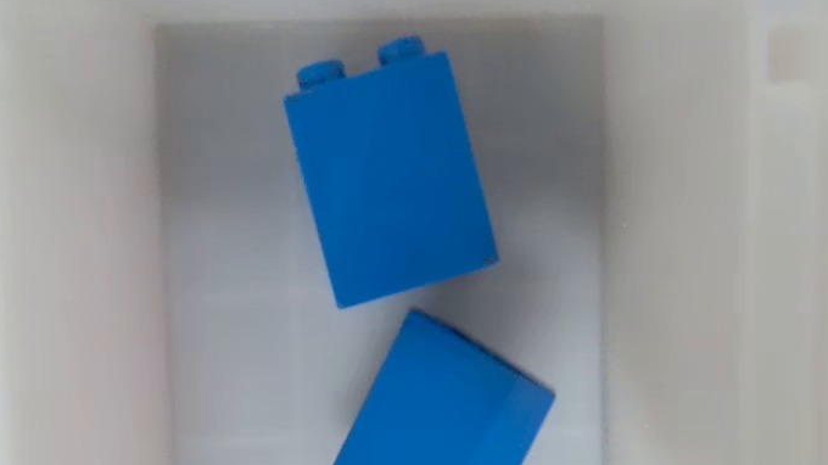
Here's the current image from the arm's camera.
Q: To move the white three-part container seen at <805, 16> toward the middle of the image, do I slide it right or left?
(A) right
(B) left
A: B
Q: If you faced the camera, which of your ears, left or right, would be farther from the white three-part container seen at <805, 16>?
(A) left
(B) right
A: B
